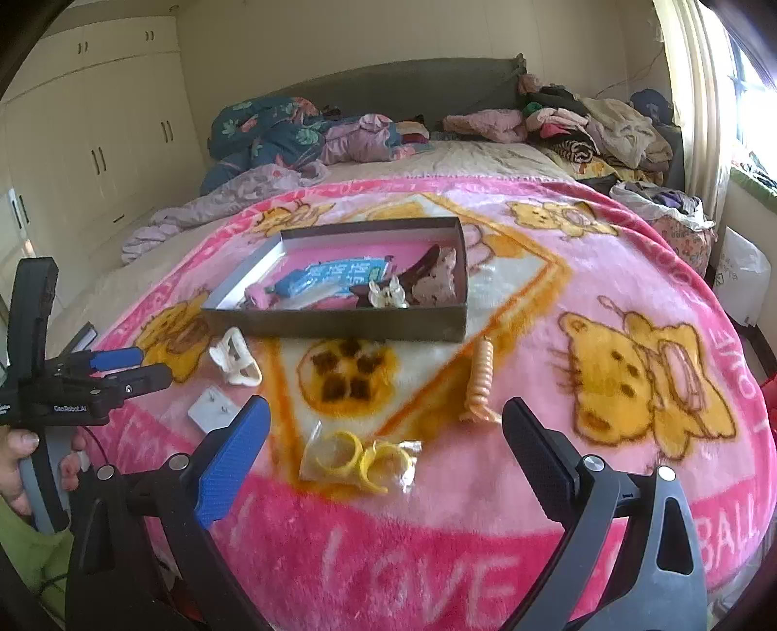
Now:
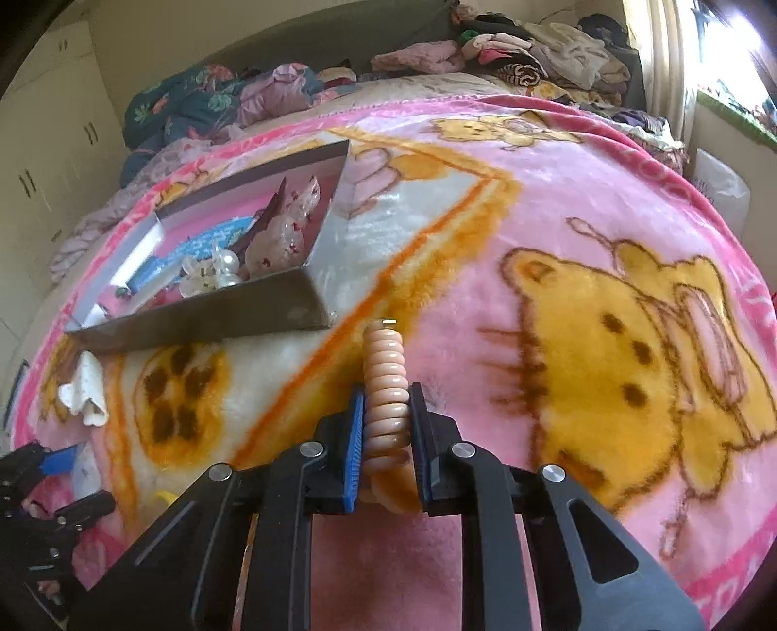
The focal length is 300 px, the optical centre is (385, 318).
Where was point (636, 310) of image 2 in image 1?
[631, 351]
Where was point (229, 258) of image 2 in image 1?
[400, 289]
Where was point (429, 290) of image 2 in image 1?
[521, 329]
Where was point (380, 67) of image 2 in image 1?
[451, 128]
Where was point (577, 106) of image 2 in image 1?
[623, 185]
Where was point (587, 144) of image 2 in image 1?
[622, 236]
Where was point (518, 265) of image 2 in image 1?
[567, 321]
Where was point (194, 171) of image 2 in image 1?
[295, 201]
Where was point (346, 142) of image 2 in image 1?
[456, 219]
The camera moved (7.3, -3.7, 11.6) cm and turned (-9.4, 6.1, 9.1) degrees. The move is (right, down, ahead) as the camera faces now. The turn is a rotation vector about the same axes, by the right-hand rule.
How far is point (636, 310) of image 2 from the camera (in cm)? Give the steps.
Same point in image 1: (631, 351)
Lens distortion: too large to triangulate
Estimated depth ≈ 12.4 cm
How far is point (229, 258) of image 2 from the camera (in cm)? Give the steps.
Same point in image 1: (400, 289)
Lens distortion: too large to triangulate
Estimated depth ≈ 16.2 cm
